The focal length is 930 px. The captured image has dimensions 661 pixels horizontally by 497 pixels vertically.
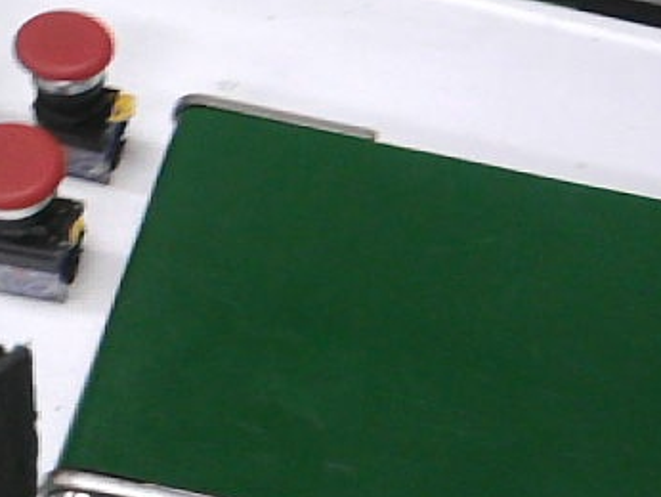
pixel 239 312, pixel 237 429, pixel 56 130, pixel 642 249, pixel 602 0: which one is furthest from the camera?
pixel 602 0

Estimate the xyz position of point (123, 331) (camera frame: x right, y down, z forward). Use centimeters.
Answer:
(-6.8, 2.7, 31.2)

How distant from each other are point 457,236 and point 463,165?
34 millimetres

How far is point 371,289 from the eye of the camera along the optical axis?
33.2cm

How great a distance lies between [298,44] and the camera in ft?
1.60

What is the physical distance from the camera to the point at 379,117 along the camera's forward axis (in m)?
0.47

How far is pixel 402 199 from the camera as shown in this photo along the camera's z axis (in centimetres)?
35.5

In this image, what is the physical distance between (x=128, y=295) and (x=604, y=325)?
167 mm

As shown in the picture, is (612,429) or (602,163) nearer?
(612,429)

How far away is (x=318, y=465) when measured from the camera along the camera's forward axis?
29.4 centimetres

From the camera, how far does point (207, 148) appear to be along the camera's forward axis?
1.171ft

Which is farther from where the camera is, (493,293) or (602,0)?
(602,0)

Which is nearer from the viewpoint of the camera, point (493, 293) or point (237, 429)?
point (237, 429)

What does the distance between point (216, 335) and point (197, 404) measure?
0.081ft

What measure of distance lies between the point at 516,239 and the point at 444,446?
0.290ft

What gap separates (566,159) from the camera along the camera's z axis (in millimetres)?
467

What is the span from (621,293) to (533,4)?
242 millimetres

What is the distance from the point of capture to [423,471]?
298mm

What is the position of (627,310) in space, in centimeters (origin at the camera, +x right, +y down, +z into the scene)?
(10.8, 2.2, 34.0)

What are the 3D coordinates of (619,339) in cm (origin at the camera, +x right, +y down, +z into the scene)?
(10.3, 3.2, 33.3)

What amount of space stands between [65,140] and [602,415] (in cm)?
24.2

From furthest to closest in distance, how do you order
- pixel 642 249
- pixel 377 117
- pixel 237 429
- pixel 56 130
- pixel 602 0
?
pixel 602 0, pixel 377 117, pixel 56 130, pixel 642 249, pixel 237 429

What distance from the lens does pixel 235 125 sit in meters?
0.36
